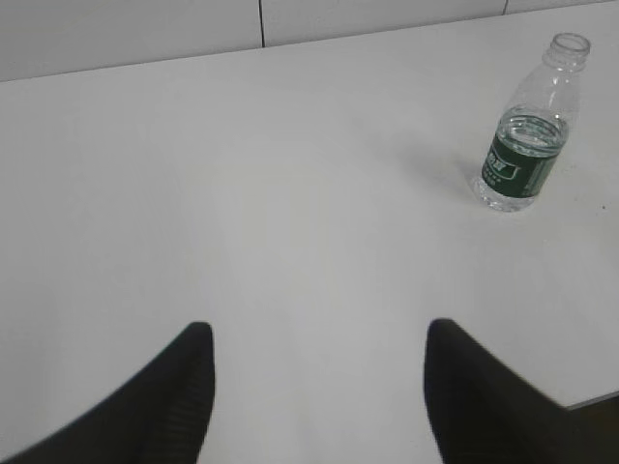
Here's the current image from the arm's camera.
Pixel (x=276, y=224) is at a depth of 48.0 cm.
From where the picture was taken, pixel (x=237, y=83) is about 65.5 cm away.
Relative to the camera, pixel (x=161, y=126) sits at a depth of 59.3 cm.
